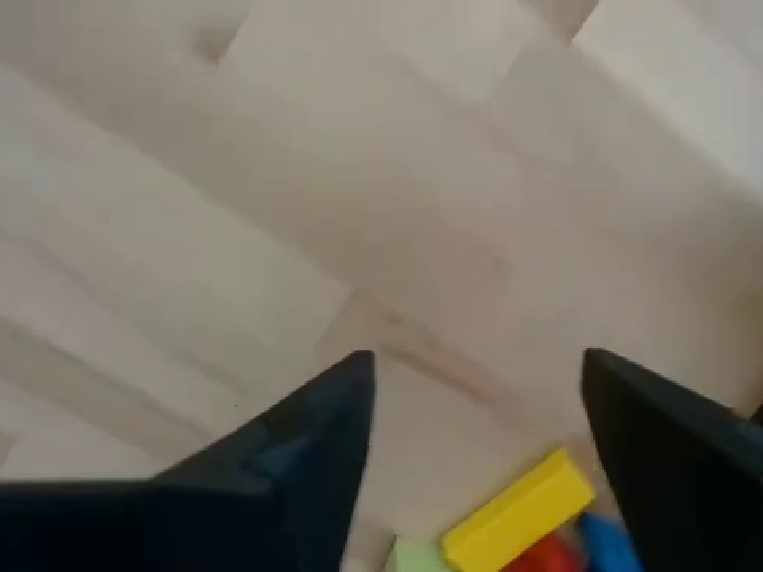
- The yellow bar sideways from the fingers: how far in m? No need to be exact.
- Right: 0.04 m.
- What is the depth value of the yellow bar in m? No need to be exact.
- 0.25 m.
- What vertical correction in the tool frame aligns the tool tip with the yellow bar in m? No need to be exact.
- Down: 0.13 m.
